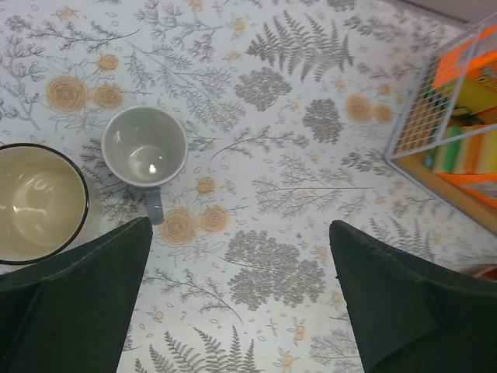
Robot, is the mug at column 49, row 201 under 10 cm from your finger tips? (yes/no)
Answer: No.
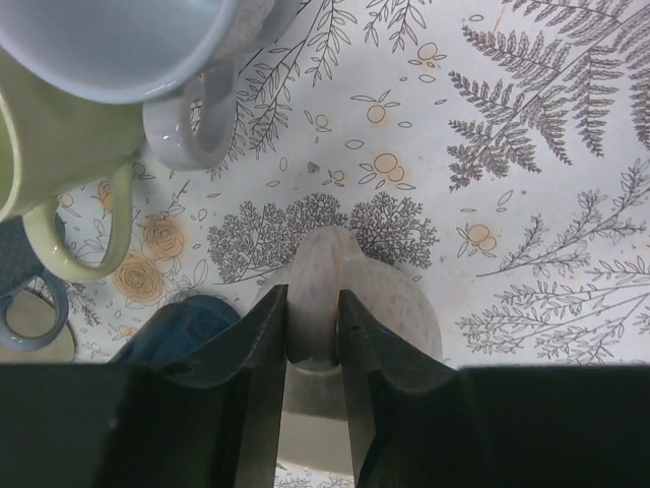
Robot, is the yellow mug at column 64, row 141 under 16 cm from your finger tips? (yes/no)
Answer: Yes.
